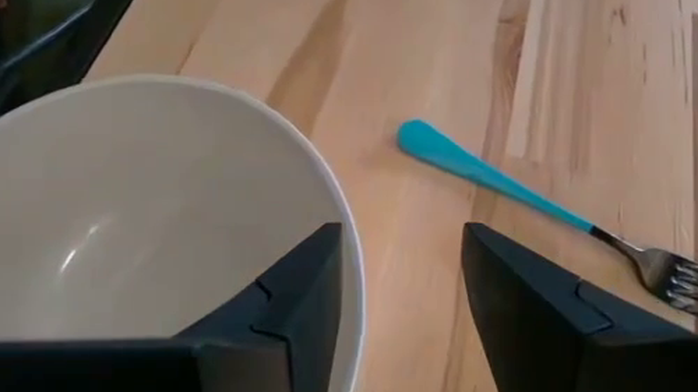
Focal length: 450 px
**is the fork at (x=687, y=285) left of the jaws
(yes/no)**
No

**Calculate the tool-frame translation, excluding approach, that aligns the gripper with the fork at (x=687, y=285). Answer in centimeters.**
12.8 centimeters to the right, 6.1 centimeters down

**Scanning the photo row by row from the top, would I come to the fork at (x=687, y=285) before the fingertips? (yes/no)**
No

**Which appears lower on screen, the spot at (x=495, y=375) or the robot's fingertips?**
The spot at (x=495, y=375)

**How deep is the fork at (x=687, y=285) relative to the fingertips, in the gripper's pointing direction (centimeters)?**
6.6 centimeters

